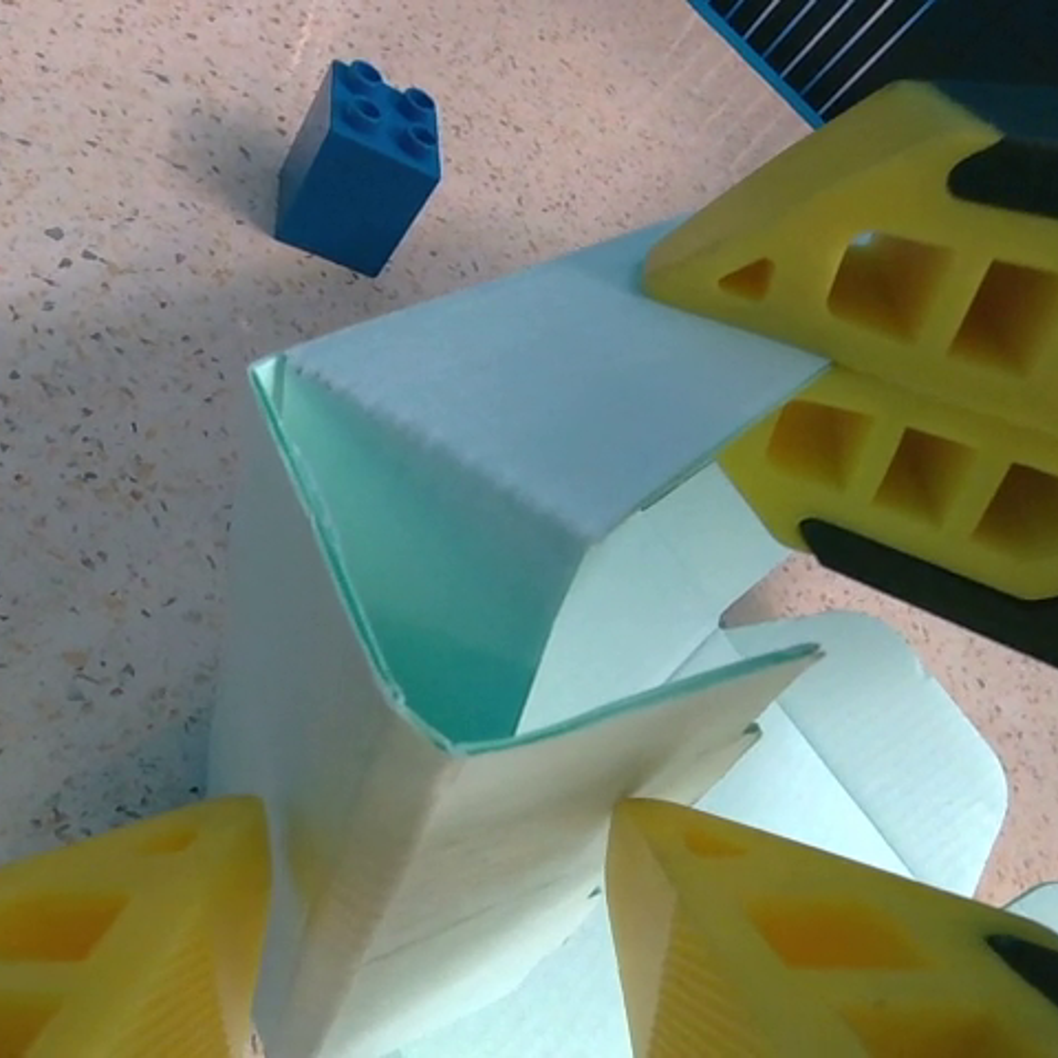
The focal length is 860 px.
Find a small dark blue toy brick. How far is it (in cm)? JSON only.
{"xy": [360, 175], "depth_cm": 22.1}
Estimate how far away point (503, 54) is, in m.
0.369
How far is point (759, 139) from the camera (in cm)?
47.7
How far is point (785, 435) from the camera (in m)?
0.107
